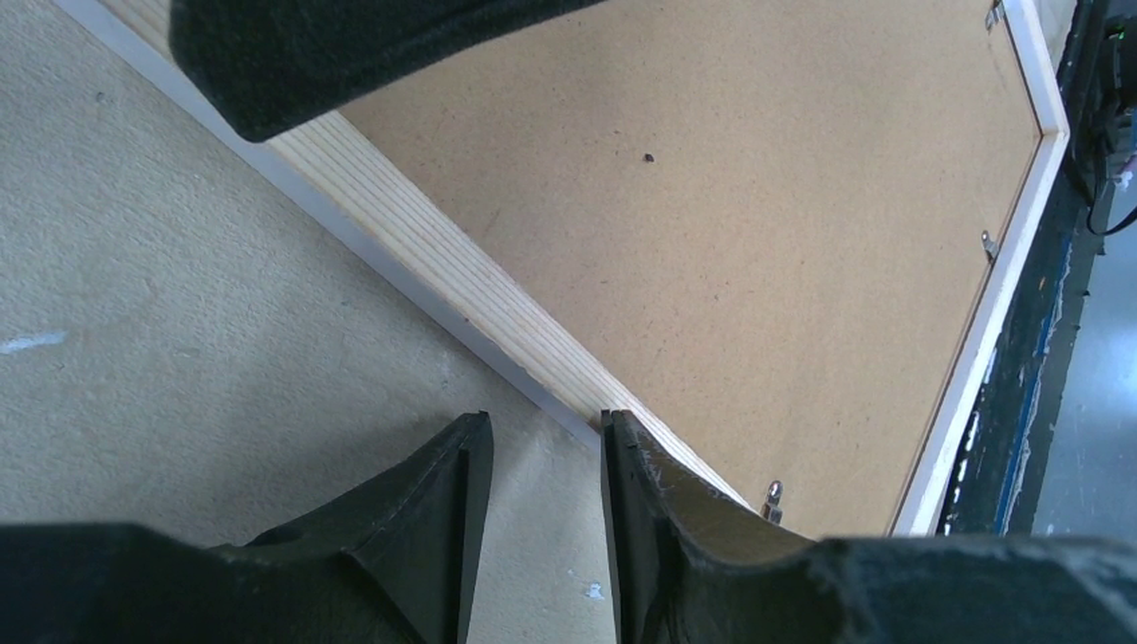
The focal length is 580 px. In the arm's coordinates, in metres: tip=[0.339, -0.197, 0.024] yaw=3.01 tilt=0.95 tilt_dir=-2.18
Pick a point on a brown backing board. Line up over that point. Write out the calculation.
Brown backing board: pixel (755, 267)
Spot straight below the gripper: (523, 417)
Error right in the image ≈ 0.088 m
Error up in the image ≈ 0.046 m
Image right, in the arm's axes = (cos(yaw), sin(yaw)) = (cos(3.01), sin(3.01)) = (-0.991, 0.131)
Image up, in the arm's axes = (-sin(yaw), cos(yaw)) = (-0.131, -0.991)
Move = error right × image right + error up × image up = 0.088 × (-0.991, 0.131) + 0.046 × (-0.131, -0.991) = (-0.093, -0.034) m
New position = tip + move = (0.339, -0.197) + (-0.093, -0.034) = (0.246, -0.231) m
Distance to move = √((-0.093)² + (-0.034)²) = 0.099 m
Lined up before moving (within 0.02 m)? 0.099 ≥ 0.02, so no
